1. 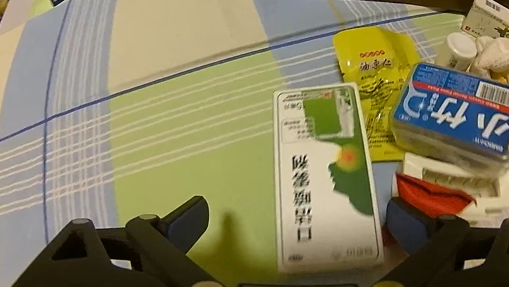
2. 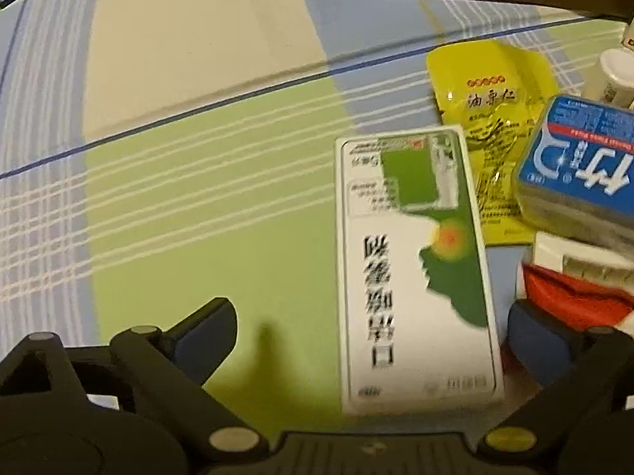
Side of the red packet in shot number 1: right.
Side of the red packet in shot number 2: right.
